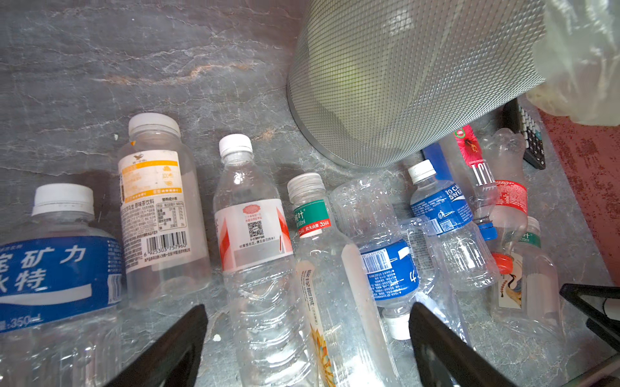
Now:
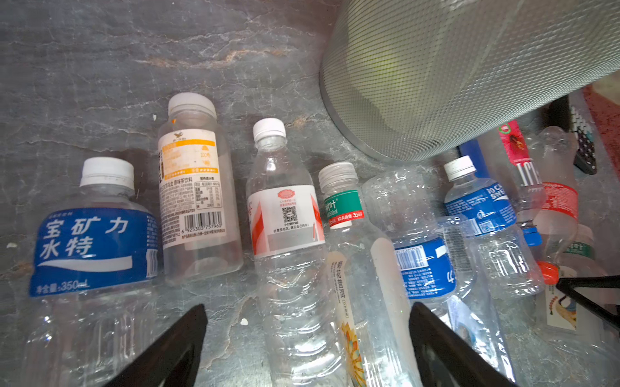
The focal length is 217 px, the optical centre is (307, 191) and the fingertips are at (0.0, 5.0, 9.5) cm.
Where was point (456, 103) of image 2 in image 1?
[412, 112]
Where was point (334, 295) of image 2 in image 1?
[304, 303]
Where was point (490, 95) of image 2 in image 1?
[441, 104]
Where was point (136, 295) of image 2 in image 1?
[97, 323]
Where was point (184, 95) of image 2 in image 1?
[145, 116]
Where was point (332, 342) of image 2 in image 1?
[301, 350]
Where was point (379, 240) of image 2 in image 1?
[347, 246]
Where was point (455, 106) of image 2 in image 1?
[411, 115]
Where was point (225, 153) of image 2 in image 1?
[190, 171]
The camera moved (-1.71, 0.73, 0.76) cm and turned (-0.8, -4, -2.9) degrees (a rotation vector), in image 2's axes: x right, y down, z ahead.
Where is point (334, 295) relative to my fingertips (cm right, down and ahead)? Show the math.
In image 1: (304, 303)
Lens distortion: small
With the camera's turn undone = (304, 303) rotated by (0.8, 4, 2.9) degrees = (314, 299)
Disparity in x = 314 - 334 = -20 px
Pixels from centre = 314 - 307 = 7 px
Depth = (focal length · move right - pixels from centre · move ahead) / disparity = (217 · (-1.71) - 7 · 0.76) / (-20) = (-371.07 - 5.32) / (-20) = -376.39 / (-20) = 18.8 cm
Right of the camera ≈ 2.3 cm
Down from the camera ≈ 8.4 cm
Offset = (right, down, depth) - fingertips = (2.3, 8.4, 18.8) - (0.0, 5.0, 9.5) = (2.3, 3.4, 9.3) cm
Between the fingers? no
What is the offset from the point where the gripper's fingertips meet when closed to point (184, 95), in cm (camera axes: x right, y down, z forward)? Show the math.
In image 1: (145, 116)
Lens distortion: small, but non-square pixels can throw off triangulation
Depth by eye ≈ 19.1 cm
Right of the camera ≈ -10.8 cm
Down from the camera ≈ -7.9 cm
Offset = (right, down, depth) - fingertips = (-10.8, -7.9, 19.1) - (0.0, 5.0, 9.5) = (-10.8, -12.9, 9.6) cm
Between the fingers? no
